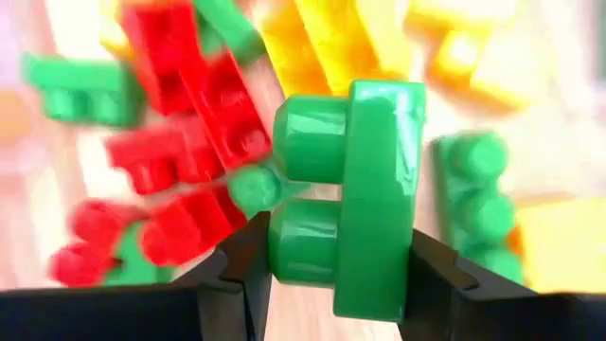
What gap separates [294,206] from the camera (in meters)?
0.089

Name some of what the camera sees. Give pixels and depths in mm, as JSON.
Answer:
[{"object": "green two-stud brick", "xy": [365, 193], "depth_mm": 79}]

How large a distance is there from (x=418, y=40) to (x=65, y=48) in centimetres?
24.7

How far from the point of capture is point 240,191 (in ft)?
0.561

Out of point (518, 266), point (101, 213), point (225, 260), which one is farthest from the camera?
point (101, 213)

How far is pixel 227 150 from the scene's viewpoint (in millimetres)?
171

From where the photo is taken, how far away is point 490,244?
0.552ft

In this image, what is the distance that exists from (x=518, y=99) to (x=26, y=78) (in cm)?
29.8

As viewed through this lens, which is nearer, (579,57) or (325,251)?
(325,251)

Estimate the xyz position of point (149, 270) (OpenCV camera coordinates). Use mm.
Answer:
(-89, 56, 175)

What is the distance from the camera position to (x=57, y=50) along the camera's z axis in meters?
0.219

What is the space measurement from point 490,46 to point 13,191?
33.5 cm

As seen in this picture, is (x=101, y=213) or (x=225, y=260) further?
(x=101, y=213)

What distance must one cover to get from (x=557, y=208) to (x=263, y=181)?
16.4cm

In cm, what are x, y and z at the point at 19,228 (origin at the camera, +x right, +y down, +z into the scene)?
(-20.6, 4.1, 22.1)

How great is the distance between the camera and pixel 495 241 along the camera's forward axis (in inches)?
6.54

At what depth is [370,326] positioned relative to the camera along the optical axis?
20.3 cm

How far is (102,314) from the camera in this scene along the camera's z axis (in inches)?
1.37
